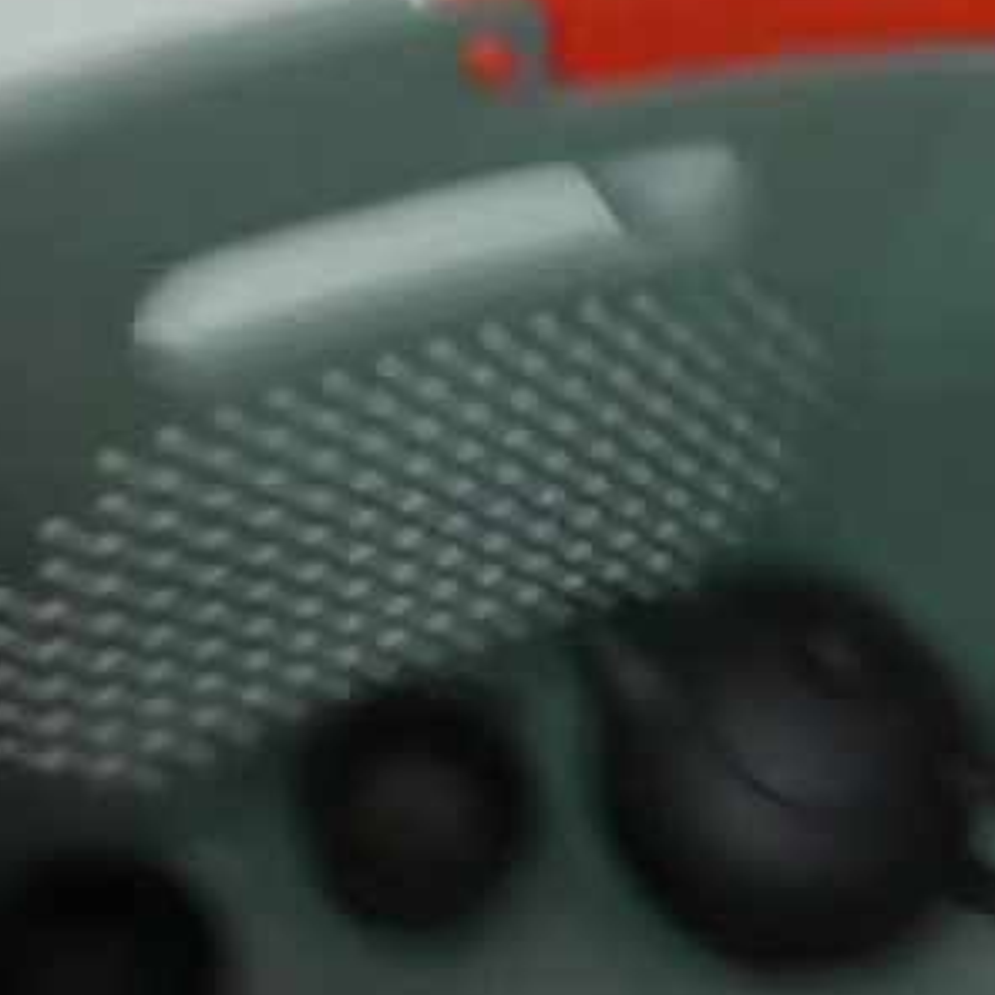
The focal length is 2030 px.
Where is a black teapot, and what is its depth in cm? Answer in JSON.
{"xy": [801, 784], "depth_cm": 38.4}
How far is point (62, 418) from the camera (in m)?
0.32
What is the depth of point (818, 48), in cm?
35.9
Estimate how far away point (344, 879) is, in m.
0.39
